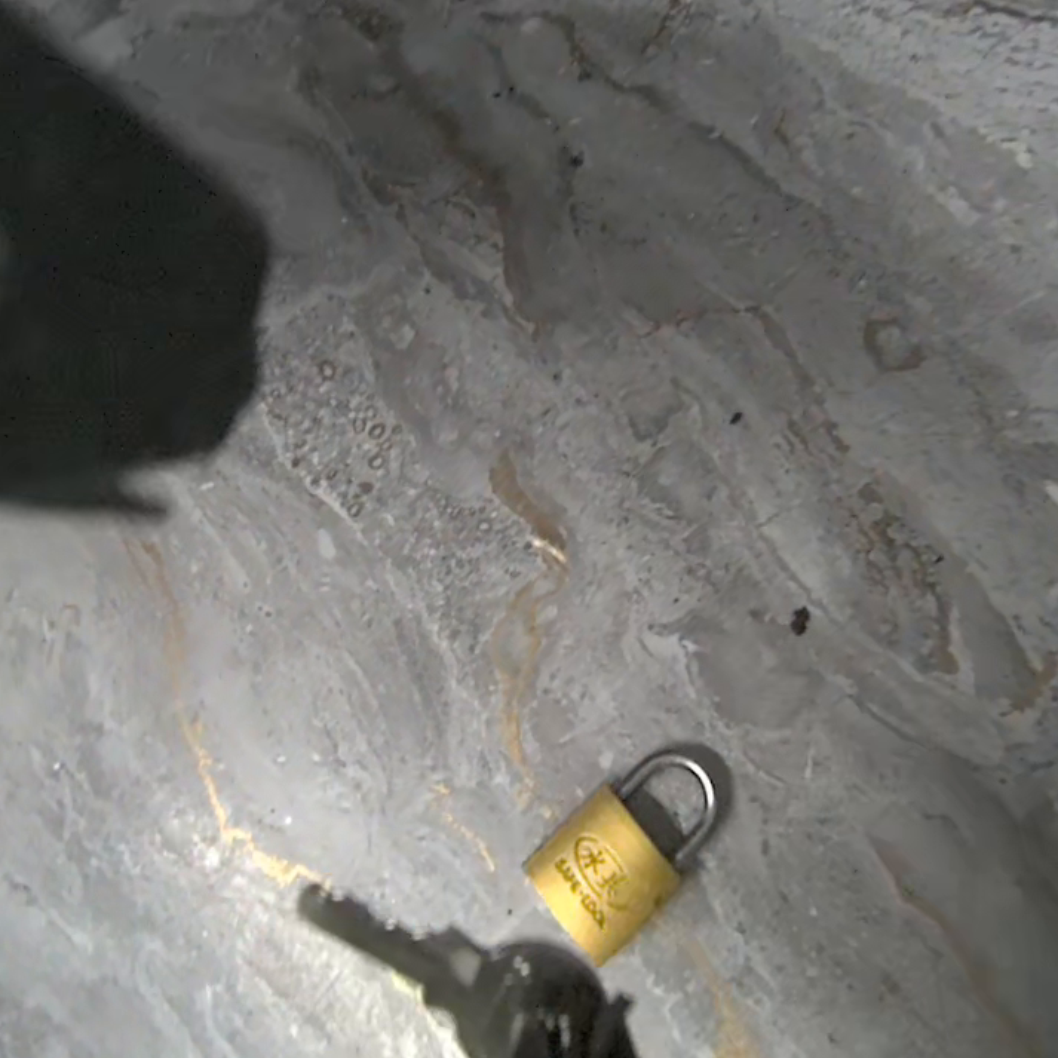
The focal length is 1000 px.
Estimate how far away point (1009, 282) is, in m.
0.228
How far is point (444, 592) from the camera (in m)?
0.232
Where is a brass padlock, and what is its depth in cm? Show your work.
Pixel: (603, 871)
Endpoints: (585, 802), (676, 889)
Size in the image = √((676 - 585)² + (889 - 802)²) = 126 px
Physical size ≈ 2.4 cm
Distance from the camera = focal length × physical size / size in the image = 1000 × 2.4 / 126 = 19.0 cm
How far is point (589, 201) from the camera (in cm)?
24.9
